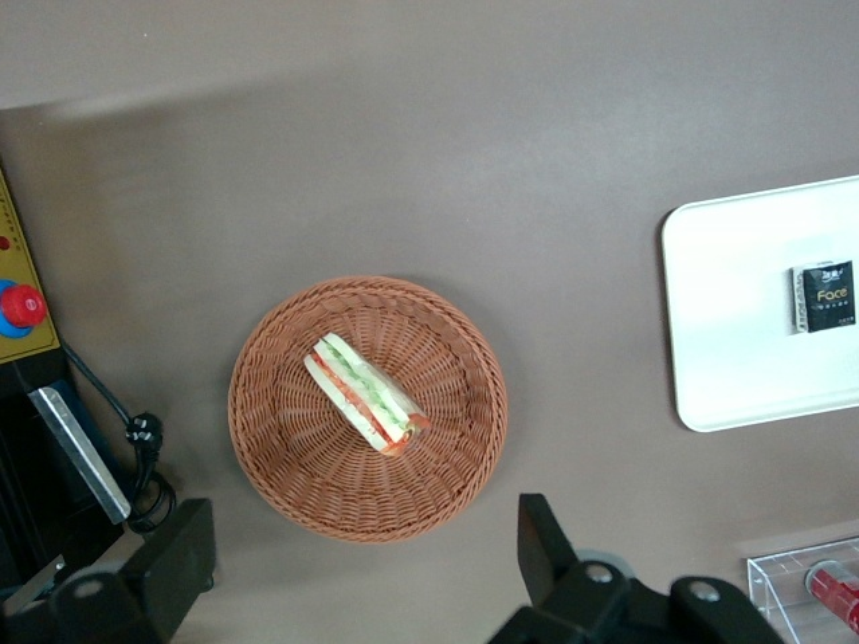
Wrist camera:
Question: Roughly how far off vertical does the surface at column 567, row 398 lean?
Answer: 90°

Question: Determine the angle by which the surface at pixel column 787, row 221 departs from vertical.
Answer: 90°

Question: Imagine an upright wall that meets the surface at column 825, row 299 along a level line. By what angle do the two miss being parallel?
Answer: 86°

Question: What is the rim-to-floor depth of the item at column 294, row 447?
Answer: 4.4 cm

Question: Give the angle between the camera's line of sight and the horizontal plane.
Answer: 82°

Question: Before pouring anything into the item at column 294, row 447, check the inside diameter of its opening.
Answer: 27.2 cm

